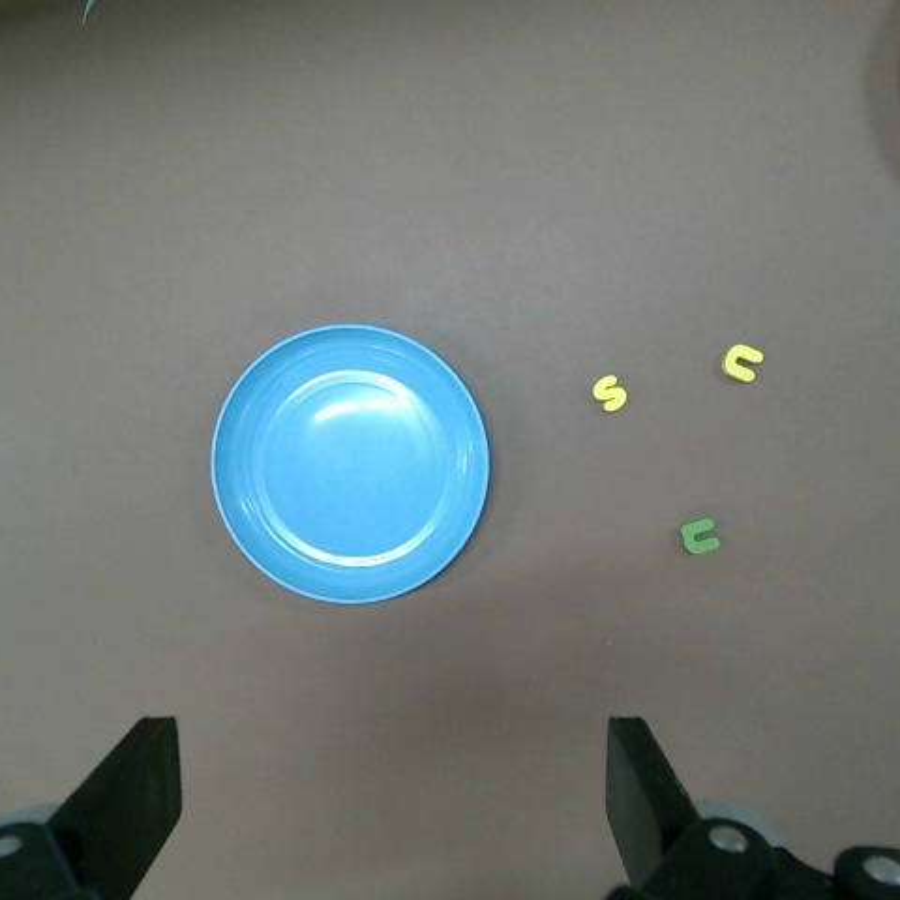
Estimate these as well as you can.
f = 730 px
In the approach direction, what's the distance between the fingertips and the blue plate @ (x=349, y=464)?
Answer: 37.2 centimeters
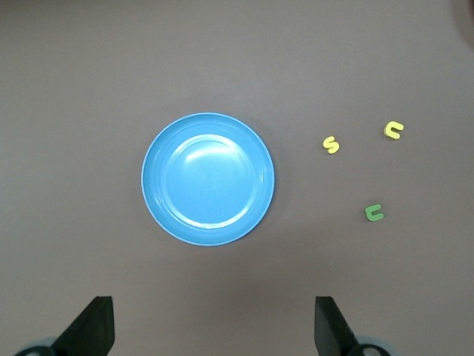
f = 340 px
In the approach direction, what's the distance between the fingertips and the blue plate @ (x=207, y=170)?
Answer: 36.5 centimeters
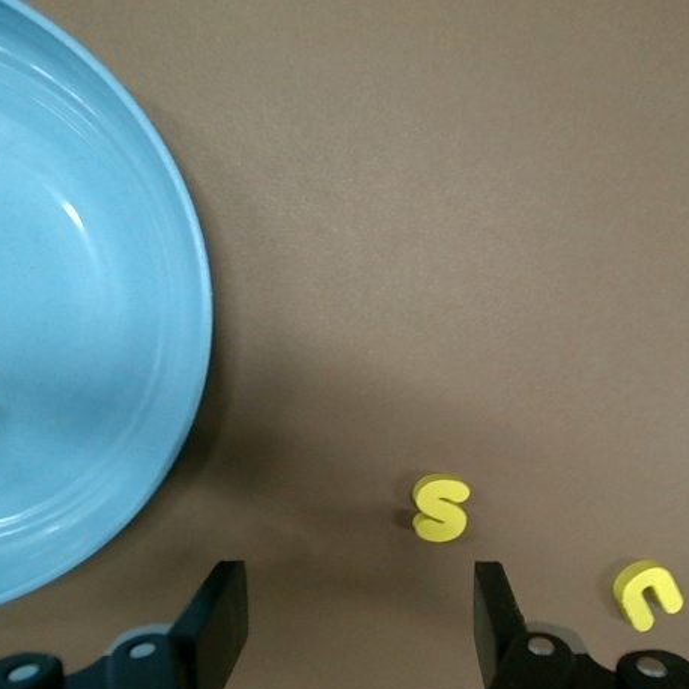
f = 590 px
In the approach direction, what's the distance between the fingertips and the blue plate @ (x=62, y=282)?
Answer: 3.7 centimeters
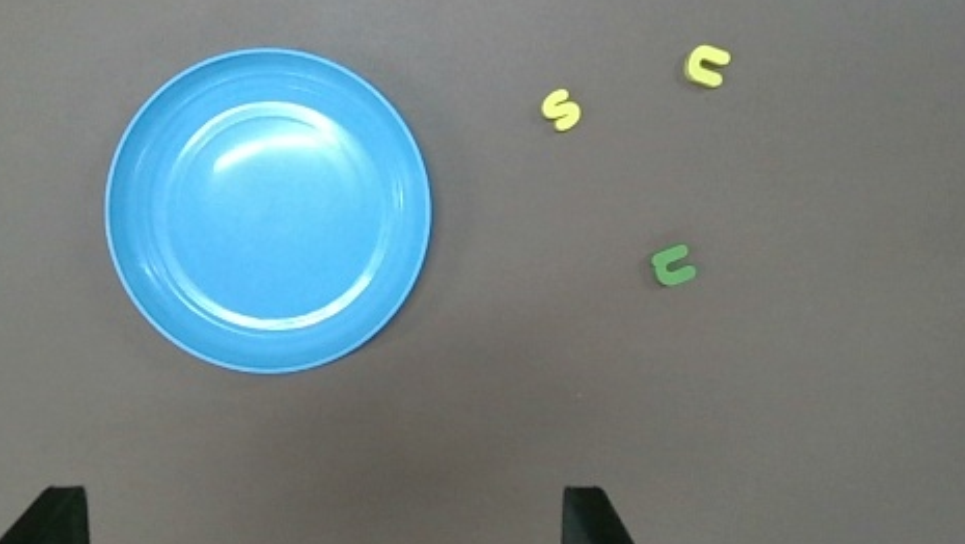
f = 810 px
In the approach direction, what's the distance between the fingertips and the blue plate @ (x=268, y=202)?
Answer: 34.7 centimeters
